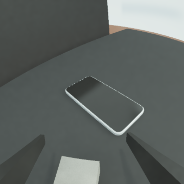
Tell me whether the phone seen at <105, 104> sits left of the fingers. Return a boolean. false
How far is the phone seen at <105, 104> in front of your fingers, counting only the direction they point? 10.1 centimetres
